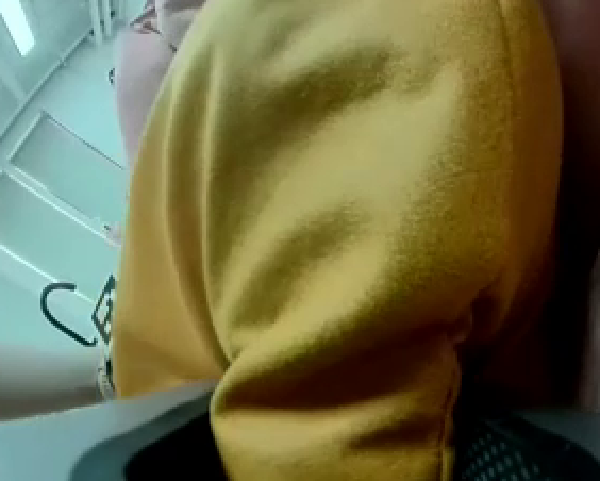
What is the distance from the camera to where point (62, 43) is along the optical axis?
3.003 m

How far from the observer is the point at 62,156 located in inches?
134.26

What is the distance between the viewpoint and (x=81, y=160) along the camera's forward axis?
3.509 m

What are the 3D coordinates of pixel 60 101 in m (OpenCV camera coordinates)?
(-2.973, -1.643, 3.306)

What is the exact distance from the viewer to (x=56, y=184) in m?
3.403

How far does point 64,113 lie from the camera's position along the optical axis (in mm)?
3350

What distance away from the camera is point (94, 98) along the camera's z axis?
136.79 inches

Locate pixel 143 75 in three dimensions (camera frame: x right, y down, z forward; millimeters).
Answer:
(-218, -221, 391)

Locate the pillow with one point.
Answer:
[343, 162]

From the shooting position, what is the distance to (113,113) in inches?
141.32

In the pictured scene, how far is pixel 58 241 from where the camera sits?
349.1 cm
